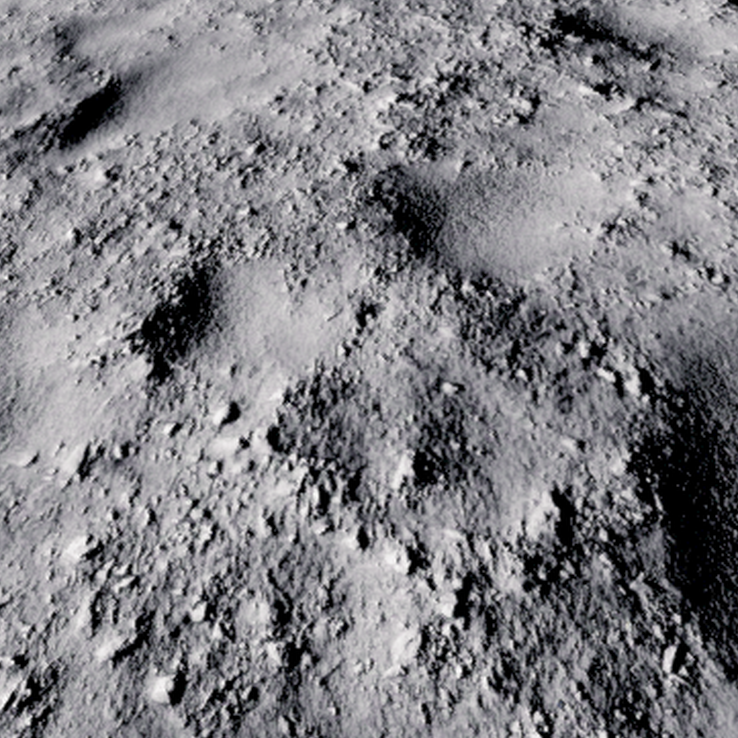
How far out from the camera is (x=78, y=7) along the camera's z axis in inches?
231

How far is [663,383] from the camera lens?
2.26 metres

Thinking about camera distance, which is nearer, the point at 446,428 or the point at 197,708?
the point at 197,708

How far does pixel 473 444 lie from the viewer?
212cm

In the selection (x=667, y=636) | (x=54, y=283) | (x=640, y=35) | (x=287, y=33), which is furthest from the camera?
(x=287, y=33)

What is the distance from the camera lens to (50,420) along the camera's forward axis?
2.29m

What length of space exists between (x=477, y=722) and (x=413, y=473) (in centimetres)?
73

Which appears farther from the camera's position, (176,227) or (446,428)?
(176,227)

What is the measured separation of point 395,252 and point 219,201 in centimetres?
102

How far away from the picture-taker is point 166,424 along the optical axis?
7.37 feet

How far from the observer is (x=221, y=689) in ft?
5.20

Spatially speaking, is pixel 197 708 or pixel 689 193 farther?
pixel 689 193

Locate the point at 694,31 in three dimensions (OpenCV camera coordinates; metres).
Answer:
(1.84, -1.93, 4.21)

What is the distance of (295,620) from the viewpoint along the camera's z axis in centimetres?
171

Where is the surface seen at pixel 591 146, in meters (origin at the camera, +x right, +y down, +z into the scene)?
(1.04, -1.05, 3.38)

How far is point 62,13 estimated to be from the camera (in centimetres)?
579

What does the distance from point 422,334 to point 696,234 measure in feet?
3.94

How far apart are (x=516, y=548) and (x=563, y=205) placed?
1.75m

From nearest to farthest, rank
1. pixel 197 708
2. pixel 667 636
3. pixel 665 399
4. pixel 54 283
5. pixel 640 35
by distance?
pixel 197 708 → pixel 667 636 → pixel 665 399 → pixel 54 283 → pixel 640 35

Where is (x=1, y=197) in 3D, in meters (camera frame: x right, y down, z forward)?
(-2.08, -0.96, 3.51)

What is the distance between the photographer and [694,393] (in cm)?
222

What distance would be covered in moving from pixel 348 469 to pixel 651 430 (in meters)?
0.93

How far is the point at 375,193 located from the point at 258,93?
1.48 metres
